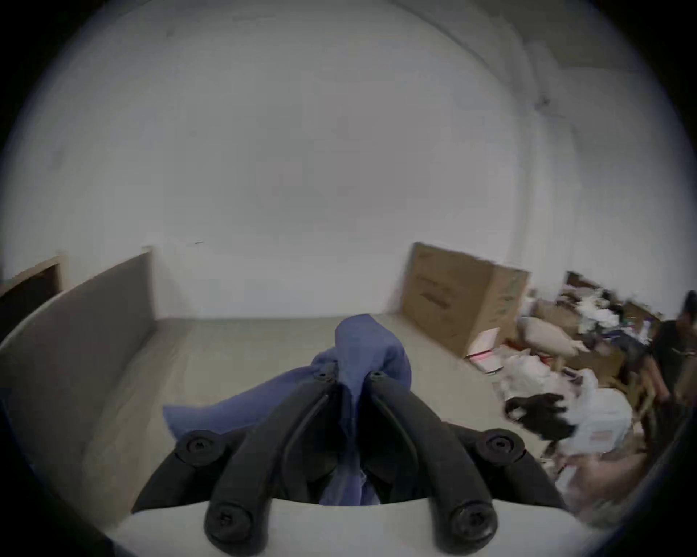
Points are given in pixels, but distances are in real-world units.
Q: Can you estimate how far the point at x=255, y=361 is from the point at x=308, y=140?
A: About 1.049m.
Q: is the camera less than 1.2m away from the point at x=255, y=361
Yes or no?
A: Yes.
Q: What's the camera depth reading for the point at x=423, y=130?
A: Its depth is about 1.072m.
Q: Where along the depth axis is the point at x=258, y=291, counting from the camera?
A: Approximately 1.012m.
Q: How far is the point at x=485, y=235 from where the picture was taken?
A: Somewhere near 1.538m.
Q: How far apart, point to point, are the point at x=253, y=350 and the point at x=423, y=130?
A: I'd say 1.593m.
Q: Between the point at x=258, y=291 and the point at x=485, y=235, how far is it?
A: Around 1.815m.
